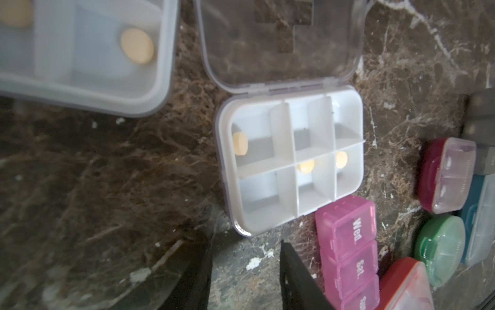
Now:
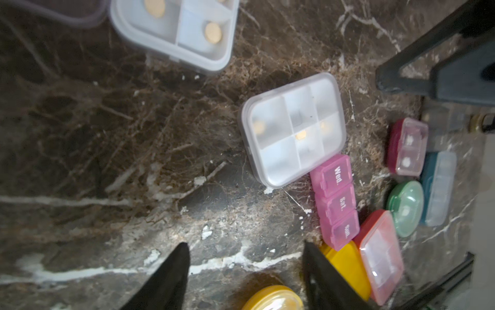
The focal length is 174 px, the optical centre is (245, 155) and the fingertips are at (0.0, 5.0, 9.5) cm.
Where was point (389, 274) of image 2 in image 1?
out of view
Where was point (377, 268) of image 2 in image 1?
out of view
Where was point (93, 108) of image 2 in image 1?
out of view
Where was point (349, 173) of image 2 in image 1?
[373, 226]
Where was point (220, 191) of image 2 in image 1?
[175, 282]
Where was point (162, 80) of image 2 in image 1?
[53, 136]
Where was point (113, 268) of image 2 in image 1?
out of view
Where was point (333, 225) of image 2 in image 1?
[345, 299]
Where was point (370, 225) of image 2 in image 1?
[396, 284]
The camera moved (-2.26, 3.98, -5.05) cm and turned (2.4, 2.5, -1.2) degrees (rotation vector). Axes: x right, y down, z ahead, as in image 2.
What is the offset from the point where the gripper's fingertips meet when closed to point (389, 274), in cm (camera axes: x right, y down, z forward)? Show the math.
Match in image 1: out of view, so can't triangulate
Depth by eye ≈ 22.5 cm
Right of the camera ≈ 18.8 cm
Down from the camera ≈ 14.5 cm
From the fingertips = (right, down, depth) - fingertips = (18.8, 14.5, 22.5) - (0.0, 5.0, 9.5) = (18.8, 9.5, 13.0) cm
Between the fingers? no
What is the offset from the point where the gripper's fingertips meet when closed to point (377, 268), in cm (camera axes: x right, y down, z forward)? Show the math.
Match in image 1: out of view, so can't triangulate
Depth by eye ≈ 21.3 cm
Right of the camera ≈ 16.3 cm
Down from the camera ≈ 13.0 cm
From the fingertips = (right, down, depth) - fingertips = (16.3, 13.0, 21.3) - (0.0, 5.0, 9.5) = (16.3, 8.0, 11.8) cm
Between the fingers? no
